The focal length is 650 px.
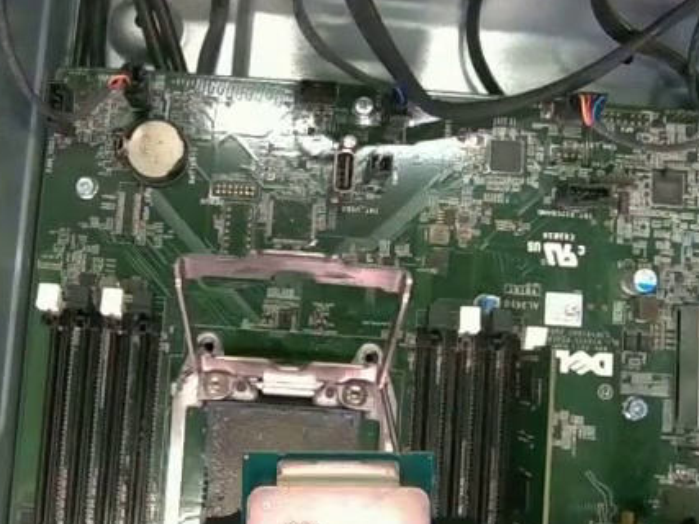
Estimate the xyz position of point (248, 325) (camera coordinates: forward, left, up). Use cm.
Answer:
(22.3, 3.5, -2.2)

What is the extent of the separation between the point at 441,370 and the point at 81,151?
5.84 inches

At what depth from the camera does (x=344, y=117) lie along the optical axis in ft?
0.772

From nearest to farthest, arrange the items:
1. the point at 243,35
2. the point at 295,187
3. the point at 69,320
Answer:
1. the point at 69,320
2. the point at 295,187
3. the point at 243,35

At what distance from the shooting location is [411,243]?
0.760 ft

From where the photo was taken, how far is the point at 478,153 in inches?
9.36

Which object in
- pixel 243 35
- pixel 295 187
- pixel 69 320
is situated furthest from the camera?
pixel 243 35

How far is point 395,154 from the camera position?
0.235 metres

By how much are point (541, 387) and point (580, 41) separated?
5.55 inches

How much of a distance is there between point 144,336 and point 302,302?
55 mm

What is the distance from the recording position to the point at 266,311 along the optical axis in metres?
0.224

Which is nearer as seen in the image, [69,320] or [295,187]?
[69,320]

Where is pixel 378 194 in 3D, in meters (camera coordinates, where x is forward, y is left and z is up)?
(0.232, -0.010, 0.024)

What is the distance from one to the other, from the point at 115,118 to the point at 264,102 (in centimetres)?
5.4

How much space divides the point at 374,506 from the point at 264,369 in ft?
0.279

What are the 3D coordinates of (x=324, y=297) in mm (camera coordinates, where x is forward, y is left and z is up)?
(227, 9, -12)

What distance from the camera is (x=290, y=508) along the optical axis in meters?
0.139

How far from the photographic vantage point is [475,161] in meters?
0.237

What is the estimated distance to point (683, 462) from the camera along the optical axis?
0.229m

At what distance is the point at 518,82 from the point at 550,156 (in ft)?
0.118

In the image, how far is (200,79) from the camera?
233 millimetres

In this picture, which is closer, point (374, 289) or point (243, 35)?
point (374, 289)
